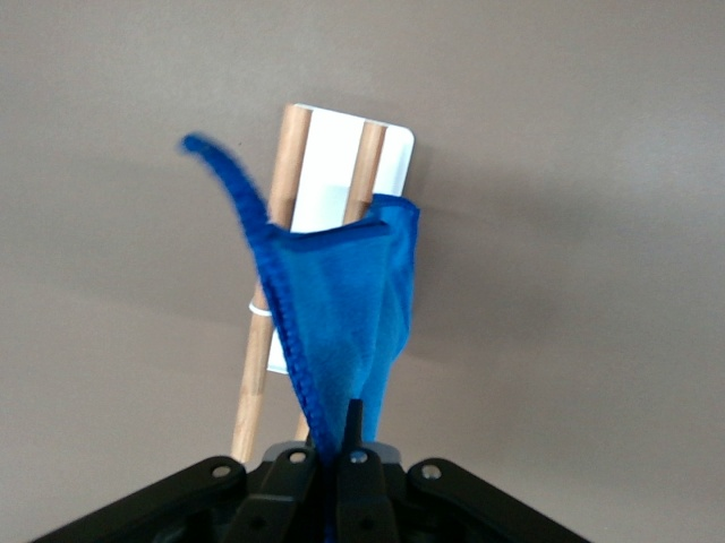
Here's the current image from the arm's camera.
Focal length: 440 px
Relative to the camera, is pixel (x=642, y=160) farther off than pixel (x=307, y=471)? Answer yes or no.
yes
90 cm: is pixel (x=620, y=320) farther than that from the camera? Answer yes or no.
no
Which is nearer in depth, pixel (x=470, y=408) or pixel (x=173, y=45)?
pixel (x=173, y=45)
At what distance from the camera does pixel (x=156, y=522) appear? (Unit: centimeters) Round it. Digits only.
9
